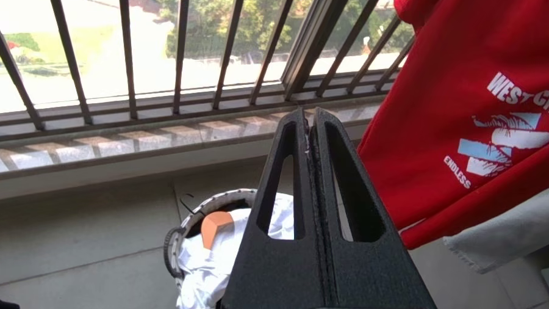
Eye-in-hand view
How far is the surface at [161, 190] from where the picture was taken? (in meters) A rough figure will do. 1.42 metres
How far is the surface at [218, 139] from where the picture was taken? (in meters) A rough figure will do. 1.21 metres
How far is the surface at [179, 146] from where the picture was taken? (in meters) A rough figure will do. 1.18 metres
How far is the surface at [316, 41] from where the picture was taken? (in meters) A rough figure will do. 1.15 metres
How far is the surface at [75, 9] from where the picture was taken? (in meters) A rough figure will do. 0.81 metres
